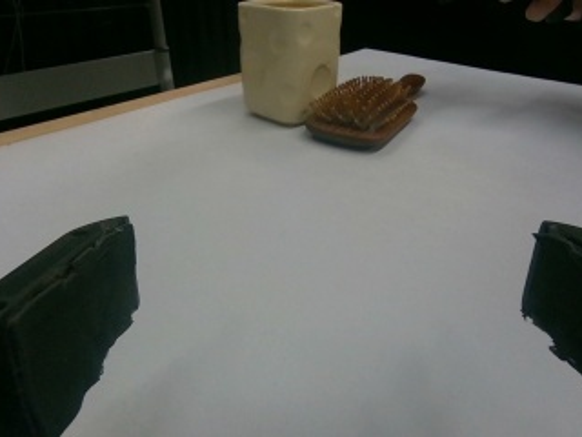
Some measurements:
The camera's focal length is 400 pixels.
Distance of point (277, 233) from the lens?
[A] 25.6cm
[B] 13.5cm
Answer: A
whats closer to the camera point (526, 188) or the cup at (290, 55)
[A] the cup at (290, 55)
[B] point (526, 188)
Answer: B
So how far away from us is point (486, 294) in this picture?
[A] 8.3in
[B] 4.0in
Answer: A
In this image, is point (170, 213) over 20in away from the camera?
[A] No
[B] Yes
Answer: A
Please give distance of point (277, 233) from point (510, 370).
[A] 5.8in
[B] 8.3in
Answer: A
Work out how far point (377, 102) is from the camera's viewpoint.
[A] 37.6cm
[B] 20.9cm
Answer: A
